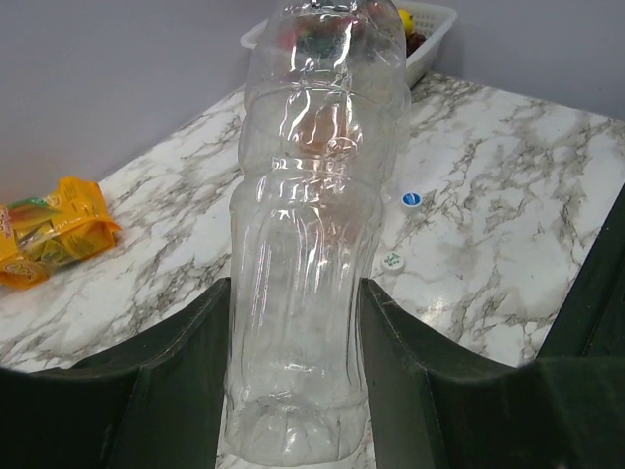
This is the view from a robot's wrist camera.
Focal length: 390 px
Of point <187, 214> and point <277, 359>, which sits deeper in the scene?
point <187, 214>
Can you tell how far point <209, 122> is from the camera? Measure in millimeters.
768 mm
I need the actual distance from point <277, 359> to point <209, 122>, not the on-screen one. Measure in millimeters.
719 mm
Answer this for the image: point <37, 186> closer to the camera than point <39, 15>? Write 1 for yes and 0 for no.
0
Of the two, point <320, 367> and point <491, 264>, which one is farther back?
point <491, 264>
Distance, point <39, 15> to point <37, 186>? Measure in millimeters.
249 mm
